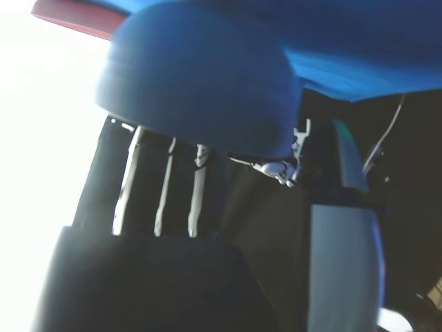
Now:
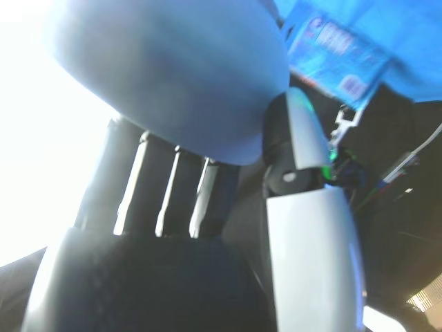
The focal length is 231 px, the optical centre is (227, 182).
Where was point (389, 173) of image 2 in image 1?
[363, 167]
